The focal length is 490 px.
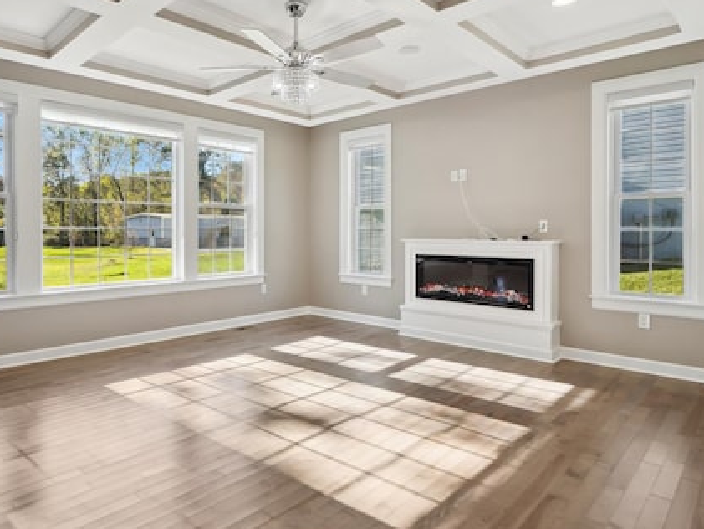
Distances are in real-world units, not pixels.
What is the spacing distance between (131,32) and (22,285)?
2480mm

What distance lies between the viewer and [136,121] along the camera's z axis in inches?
197

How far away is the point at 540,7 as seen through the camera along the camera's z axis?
3770 mm

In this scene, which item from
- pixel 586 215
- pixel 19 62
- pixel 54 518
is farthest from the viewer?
pixel 586 215

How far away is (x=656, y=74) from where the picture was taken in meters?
4.43

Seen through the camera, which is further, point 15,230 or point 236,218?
point 236,218

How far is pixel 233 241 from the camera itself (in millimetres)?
6268

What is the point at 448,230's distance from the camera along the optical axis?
5790mm

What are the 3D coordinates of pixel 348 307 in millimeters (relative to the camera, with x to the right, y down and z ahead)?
(-76, 564, 6788)

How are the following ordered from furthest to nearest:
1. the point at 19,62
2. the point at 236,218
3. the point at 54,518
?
the point at 236,218
the point at 19,62
the point at 54,518

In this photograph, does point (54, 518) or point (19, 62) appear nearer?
point (54, 518)

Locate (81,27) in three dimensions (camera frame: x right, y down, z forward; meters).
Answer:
(-2.04, -1.78, 3.40)

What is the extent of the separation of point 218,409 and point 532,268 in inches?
129

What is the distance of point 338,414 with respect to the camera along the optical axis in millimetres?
3439

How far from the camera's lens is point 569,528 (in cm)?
228

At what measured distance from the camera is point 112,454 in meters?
2.69

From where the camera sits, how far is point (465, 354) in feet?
16.8

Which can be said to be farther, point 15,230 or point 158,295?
point 158,295

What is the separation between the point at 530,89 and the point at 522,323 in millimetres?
2348

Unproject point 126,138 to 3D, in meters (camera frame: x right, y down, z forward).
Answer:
(-2.45, -1.37, 5.03)

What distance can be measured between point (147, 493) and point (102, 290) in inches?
121

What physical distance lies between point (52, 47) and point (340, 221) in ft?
13.0

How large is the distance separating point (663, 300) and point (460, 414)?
2.30 meters
